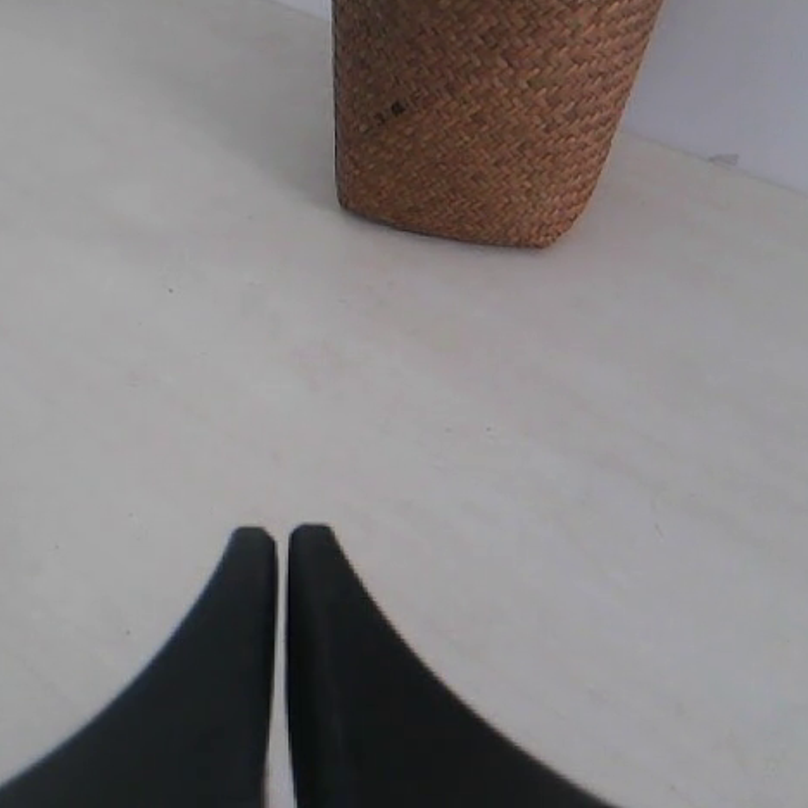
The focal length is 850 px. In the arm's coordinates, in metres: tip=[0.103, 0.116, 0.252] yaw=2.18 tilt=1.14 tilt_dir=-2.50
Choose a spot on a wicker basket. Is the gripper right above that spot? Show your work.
Wicker basket: at (484, 101)
Going straight down, the gripper lands: below the image
Error right in the image ~ 0.107 m
Error up in the image ~ 0.390 m
Image right, in the arm's axes = (cos(yaw), sin(yaw)) = (cos(2.18), sin(2.18)) = (-0.572, 0.820)
Image up, in the arm's axes = (-sin(yaw), cos(yaw)) = (-0.820, -0.572)
Move = error right * image right + error up * image up = 0.107 * (-0.572, 0.820) + 0.390 * (-0.820, -0.572) = (-0.381, -0.135) m
Goal = tip + move = (0.103, 0.116) + (-0.381, -0.135) = (-0.278, -0.019) m
Length of the move = sqrt((-0.381)**2 + (-0.135)**2) = 0.404 m
Lined up (within 0.02 m)? 0.404 >= 0.02, so no
